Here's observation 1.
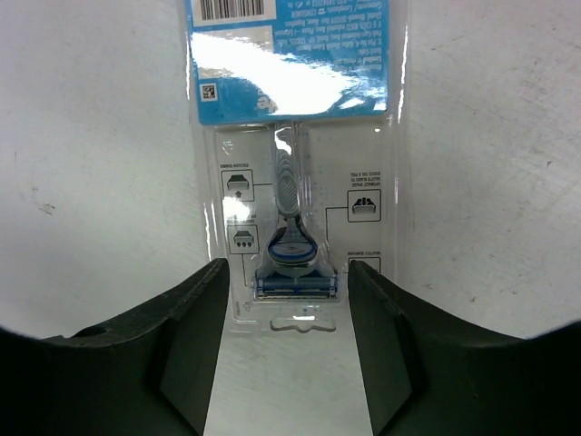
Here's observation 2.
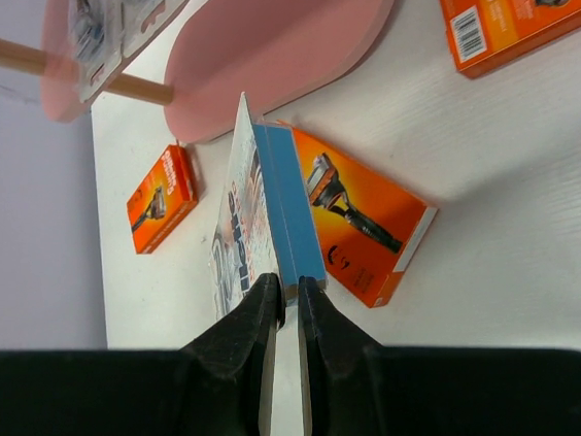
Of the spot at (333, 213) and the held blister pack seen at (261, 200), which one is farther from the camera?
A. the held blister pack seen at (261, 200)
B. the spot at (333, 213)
B
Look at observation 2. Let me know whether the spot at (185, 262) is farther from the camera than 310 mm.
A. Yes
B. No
A
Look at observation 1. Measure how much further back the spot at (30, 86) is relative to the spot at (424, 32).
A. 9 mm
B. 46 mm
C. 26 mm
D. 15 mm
C
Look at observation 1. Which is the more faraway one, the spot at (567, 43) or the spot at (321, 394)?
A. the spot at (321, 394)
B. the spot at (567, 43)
A
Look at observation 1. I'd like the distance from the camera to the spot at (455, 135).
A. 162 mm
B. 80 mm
A
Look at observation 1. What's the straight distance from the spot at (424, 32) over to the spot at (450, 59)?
16 mm
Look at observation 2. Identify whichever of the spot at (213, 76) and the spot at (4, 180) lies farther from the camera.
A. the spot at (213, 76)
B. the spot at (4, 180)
B
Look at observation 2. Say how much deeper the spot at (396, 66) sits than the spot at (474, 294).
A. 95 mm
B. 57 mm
B
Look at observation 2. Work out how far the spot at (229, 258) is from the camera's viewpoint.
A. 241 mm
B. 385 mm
A
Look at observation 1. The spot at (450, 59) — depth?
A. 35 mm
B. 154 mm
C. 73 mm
B
